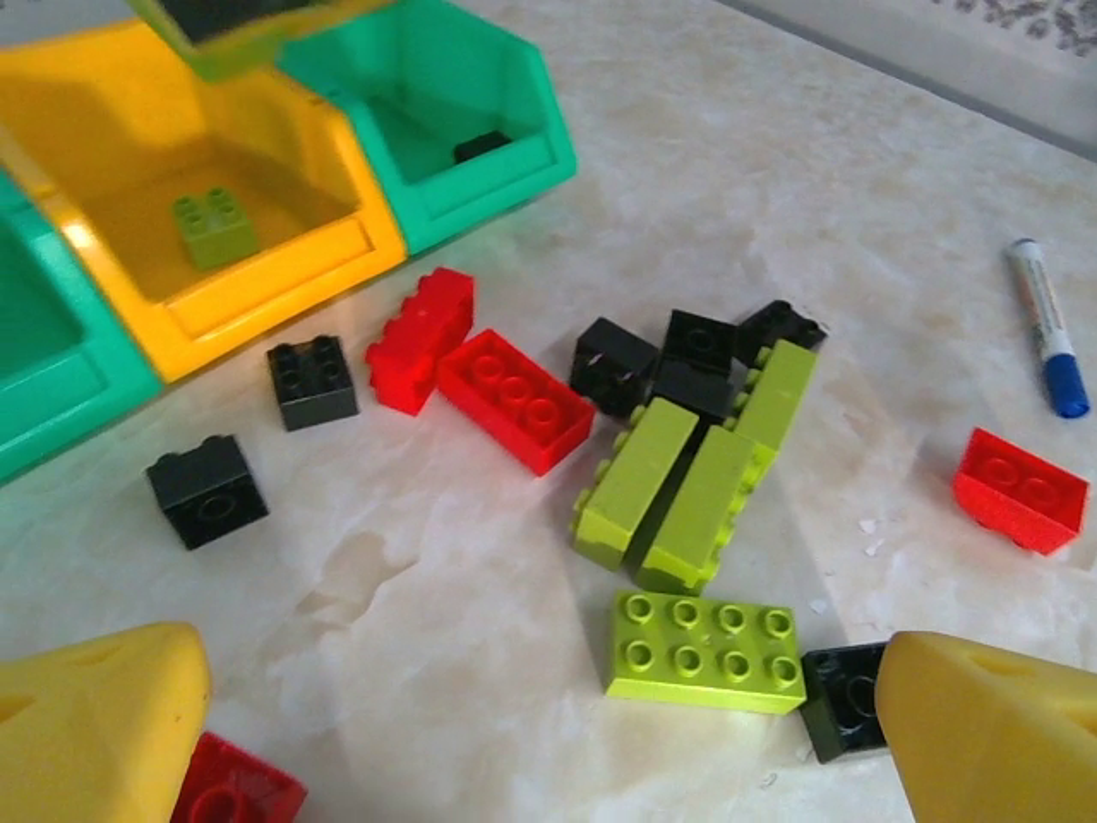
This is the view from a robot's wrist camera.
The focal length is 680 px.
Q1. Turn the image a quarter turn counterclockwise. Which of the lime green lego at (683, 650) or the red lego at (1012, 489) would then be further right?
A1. the lime green lego

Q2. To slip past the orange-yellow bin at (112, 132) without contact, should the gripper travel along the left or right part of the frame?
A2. right

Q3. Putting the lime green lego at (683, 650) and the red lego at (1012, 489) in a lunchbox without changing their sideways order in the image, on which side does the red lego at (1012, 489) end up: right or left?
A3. right

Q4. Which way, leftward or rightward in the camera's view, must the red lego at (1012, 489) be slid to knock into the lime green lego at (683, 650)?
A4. leftward

